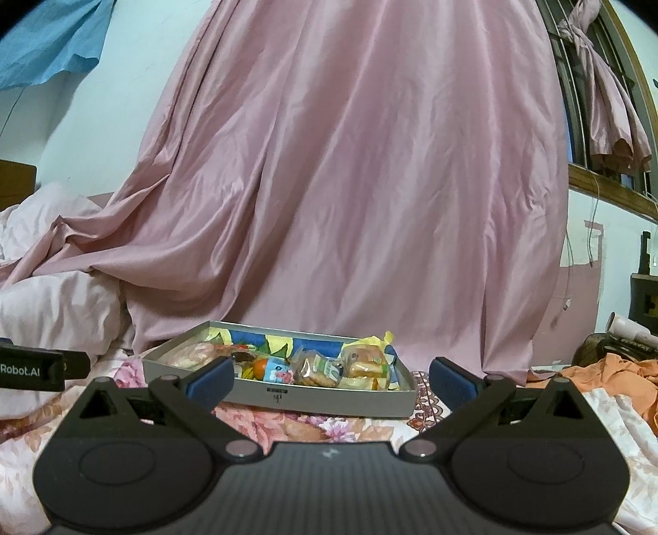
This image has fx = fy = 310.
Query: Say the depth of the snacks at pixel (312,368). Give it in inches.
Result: 13.9
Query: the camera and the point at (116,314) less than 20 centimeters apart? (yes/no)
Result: no
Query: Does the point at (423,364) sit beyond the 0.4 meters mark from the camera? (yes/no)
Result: yes
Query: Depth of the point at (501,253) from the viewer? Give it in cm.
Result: 66.0
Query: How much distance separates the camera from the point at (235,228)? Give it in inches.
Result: 22.3
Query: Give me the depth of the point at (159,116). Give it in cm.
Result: 52.4
